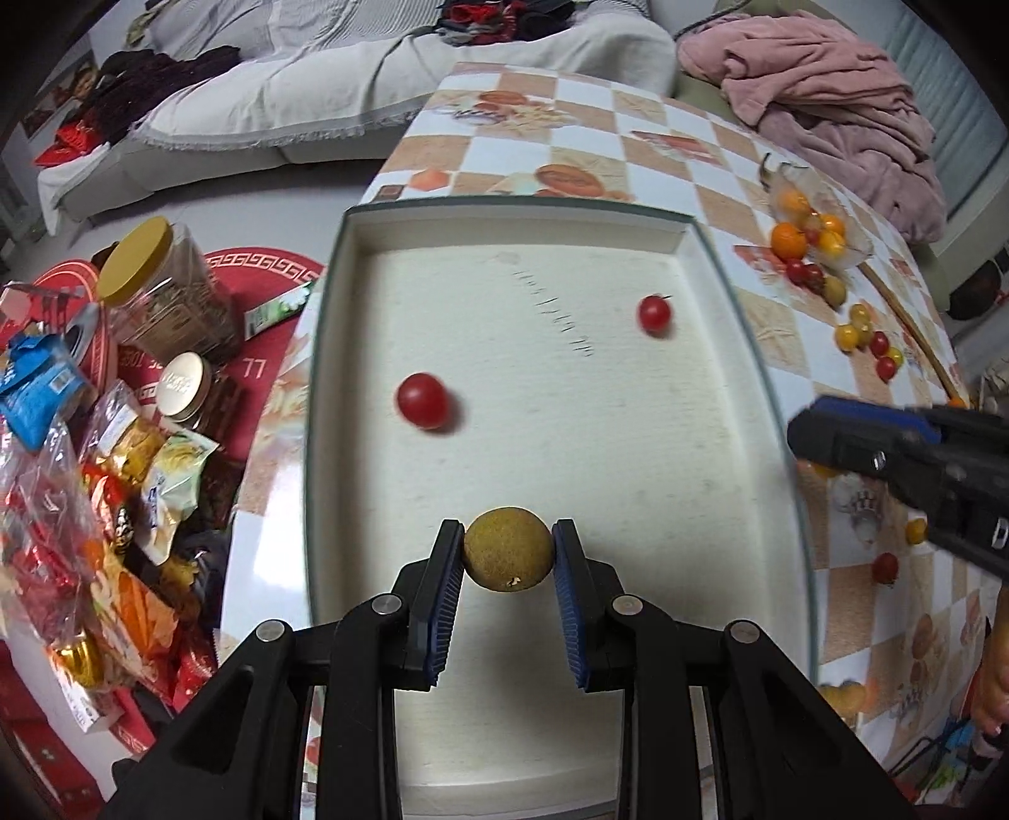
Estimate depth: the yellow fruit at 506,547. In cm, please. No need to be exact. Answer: 10 centimeters.
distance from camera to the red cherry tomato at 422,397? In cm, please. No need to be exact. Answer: 15 centimeters.
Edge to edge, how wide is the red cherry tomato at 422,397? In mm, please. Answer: 22 millimeters.
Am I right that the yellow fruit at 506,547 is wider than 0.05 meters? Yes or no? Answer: No.
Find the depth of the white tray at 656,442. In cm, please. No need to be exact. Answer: 18 centimeters.
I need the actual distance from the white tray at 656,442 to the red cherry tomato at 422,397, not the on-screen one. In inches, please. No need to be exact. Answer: 4 inches.
